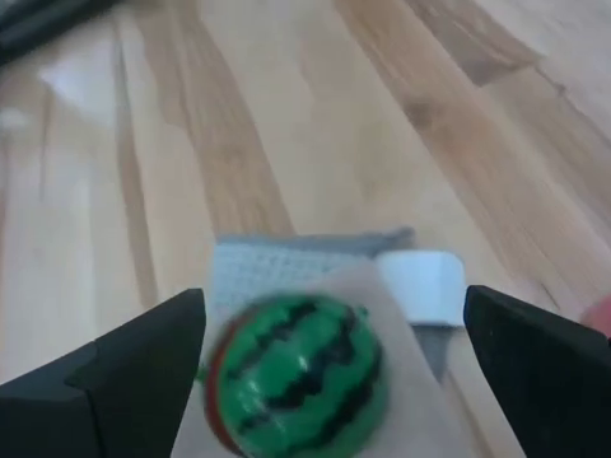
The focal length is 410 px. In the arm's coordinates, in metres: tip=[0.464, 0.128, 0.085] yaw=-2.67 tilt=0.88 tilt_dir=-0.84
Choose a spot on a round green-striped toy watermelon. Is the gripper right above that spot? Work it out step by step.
Round green-striped toy watermelon: at (293, 373)
Going straight down, the gripper lands at: (356, 329)
Error right in the image ≈ -0.018 m
Error up in the image ≈ -0.015 m
Image right, in the arm's axes = (cos(yaw), sin(yaw)) = (cos(-2.67), sin(-2.67)) = (-0.891, -0.454)
Image up, in the arm's axes = (-sin(yaw), cos(yaw)) = (0.454, -0.891)
Move = error right * image right + error up * image up = -0.018 * (-0.891, -0.454) + (-0.015) * (0.454, -0.891) = (0.009, 0.022) m
New position = tip + move = (0.464, 0.128) + (0.009, 0.022) = (0.473, 0.150) m
Distance to move = sqrt(0.009^2 + 0.022^2) = 0.024 m
Lined up (within 0.02 m)? 0.024 >= 0.02, so no
